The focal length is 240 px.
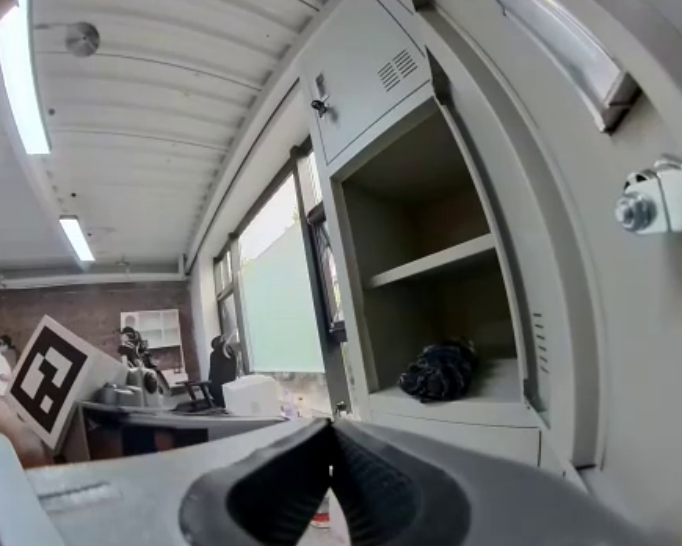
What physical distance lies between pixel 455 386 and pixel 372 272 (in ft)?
0.877

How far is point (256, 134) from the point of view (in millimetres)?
1796

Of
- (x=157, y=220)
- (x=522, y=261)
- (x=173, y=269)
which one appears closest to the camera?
(x=522, y=261)

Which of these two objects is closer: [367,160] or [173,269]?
[367,160]

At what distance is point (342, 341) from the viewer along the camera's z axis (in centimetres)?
154.1

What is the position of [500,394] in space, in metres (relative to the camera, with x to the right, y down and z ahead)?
(0.213, 0.152, 0.255)

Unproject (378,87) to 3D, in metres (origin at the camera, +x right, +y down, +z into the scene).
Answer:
(0.072, -0.342, 0.386)

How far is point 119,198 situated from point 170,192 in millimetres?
606

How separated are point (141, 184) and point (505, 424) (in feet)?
10.431

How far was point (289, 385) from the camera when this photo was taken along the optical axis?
2.069 metres

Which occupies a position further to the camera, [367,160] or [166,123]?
[166,123]

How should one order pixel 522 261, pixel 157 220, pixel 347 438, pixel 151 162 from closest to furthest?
pixel 347 438
pixel 522 261
pixel 151 162
pixel 157 220

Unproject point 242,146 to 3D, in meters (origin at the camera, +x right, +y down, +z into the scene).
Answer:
(-0.840, -1.126, 1.887)

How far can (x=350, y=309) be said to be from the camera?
16.72 inches

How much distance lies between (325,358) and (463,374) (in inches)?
52.46

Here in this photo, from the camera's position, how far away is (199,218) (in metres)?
2.962

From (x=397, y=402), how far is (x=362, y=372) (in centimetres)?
8.3

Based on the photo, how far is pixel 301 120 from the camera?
1.668m

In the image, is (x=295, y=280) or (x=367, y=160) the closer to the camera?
(x=367, y=160)

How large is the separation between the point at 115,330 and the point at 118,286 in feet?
2.587

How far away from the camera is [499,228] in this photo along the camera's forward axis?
0.251m

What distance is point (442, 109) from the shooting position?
11.67 inches

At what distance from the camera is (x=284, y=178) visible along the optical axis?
2150mm
